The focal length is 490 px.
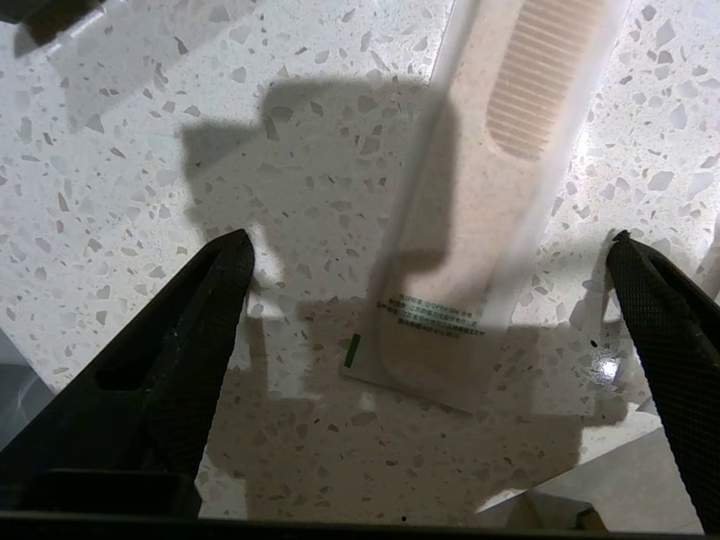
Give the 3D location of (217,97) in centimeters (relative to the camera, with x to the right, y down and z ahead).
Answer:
(-3.4, -4.2, 12.1)

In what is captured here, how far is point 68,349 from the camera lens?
0.141 meters

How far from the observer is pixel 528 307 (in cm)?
12.7

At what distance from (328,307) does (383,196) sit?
0.033 m

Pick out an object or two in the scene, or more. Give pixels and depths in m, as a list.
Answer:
- comb [480, 225]: 0.120 m

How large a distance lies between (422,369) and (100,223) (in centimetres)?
9.3

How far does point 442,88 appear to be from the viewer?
0.115m

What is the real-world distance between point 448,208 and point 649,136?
51mm

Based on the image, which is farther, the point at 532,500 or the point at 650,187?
the point at 532,500

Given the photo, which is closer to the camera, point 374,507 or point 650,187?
point 650,187

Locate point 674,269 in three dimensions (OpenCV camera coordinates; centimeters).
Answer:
(7.7, 0.0, 11.5)

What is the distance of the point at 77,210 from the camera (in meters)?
0.131

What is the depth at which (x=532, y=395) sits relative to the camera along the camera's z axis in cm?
13.2

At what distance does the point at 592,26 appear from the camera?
0.108 meters

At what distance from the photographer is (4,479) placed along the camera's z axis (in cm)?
7.3

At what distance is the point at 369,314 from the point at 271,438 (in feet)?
0.157

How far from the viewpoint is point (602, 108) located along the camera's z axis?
0.113m

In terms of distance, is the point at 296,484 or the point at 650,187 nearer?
the point at 650,187
